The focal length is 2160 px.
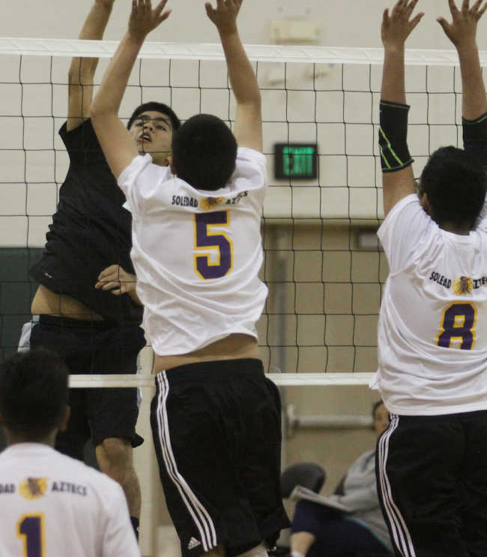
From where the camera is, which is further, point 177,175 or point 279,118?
point 279,118

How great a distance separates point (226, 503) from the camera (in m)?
7.61

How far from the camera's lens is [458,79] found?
18.0m

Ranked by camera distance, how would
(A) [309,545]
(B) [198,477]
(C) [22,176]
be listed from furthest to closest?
(C) [22,176] → (A) [309,545] → (B) [198,477]

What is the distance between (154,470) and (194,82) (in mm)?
3135

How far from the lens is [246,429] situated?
7.66 meters

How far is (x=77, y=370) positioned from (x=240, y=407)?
2.67 meters

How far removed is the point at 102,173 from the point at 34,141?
6899mm

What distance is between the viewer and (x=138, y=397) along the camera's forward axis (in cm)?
1003

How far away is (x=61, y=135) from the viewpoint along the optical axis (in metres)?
10.2

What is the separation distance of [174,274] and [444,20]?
5.45ft

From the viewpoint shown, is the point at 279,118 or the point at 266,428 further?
the point at 279,118

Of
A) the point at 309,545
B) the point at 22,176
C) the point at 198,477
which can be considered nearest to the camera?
the point at 198,477

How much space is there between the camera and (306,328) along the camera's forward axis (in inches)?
715

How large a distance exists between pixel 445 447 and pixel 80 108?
122 inches

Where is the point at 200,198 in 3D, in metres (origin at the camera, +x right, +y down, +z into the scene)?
(-0.16, -0.29, 7.81)

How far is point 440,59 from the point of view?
10449 mm

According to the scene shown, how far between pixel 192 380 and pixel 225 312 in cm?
29

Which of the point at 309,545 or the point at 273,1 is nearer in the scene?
the point at 309,545

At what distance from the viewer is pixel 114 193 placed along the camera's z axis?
402 inches

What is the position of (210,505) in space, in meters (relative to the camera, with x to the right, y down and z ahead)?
(-0.12, 0.80, 7.59)

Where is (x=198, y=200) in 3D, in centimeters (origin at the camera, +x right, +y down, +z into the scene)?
(-16, -28, 782)

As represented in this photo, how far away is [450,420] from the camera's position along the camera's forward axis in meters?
7.83
